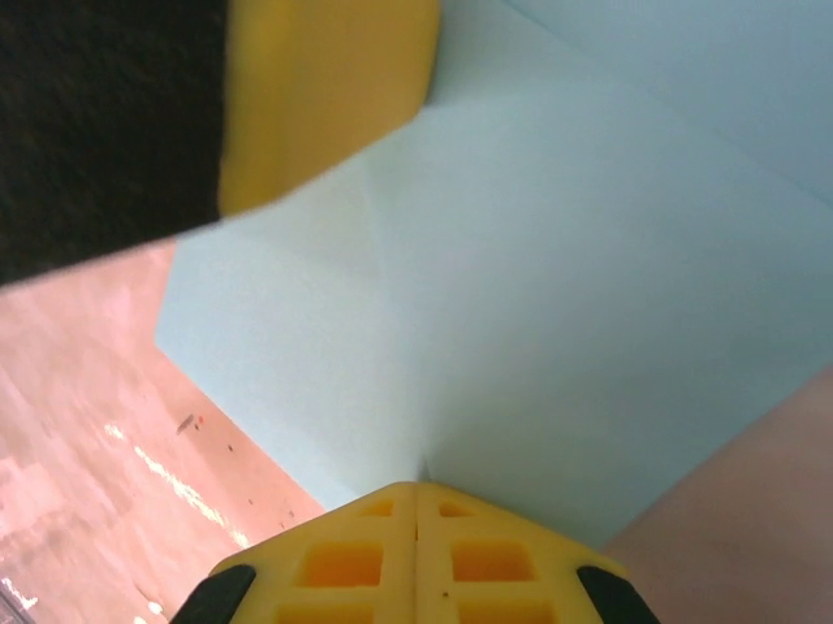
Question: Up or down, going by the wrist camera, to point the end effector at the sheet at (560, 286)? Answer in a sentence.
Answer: To aim directly at the sheet at (560, 286), the end effector must shift, in its own camera frame, up.

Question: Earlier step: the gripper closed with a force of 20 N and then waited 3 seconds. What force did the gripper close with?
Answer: The gripper closed with a force of 20 N.

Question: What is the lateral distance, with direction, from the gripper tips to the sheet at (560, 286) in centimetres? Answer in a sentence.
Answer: I need to move sideways to line up with the sheet at (560, 286), and the move is 1.9cm right.

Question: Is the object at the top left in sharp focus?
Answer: No, slightly blurry

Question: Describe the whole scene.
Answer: A pale blue, paper-like sheet lies on a pinkish, worn surface with scuffs and light marks. Yellow gripper fingers with slotted openings point in from the bottom edge. A blurry black and yellow object covers the top left corner.

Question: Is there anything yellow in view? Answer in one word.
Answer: Yes

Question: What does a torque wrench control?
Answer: How tightly a fastener is turned

